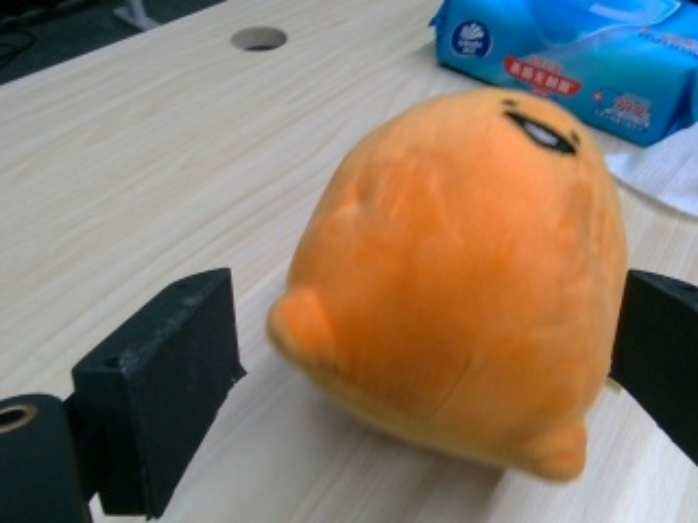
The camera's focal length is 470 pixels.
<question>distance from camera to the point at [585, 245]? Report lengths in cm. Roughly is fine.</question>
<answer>14 cm</answer>
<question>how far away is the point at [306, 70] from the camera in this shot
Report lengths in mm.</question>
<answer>387 mm</answer>
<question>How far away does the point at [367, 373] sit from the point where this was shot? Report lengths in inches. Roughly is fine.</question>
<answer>6 in</answer>
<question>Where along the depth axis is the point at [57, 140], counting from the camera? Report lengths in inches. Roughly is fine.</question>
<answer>13 in</answer>
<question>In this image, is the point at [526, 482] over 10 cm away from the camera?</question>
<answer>Yes</answer>
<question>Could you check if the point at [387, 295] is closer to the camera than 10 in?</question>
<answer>Yes</answer>
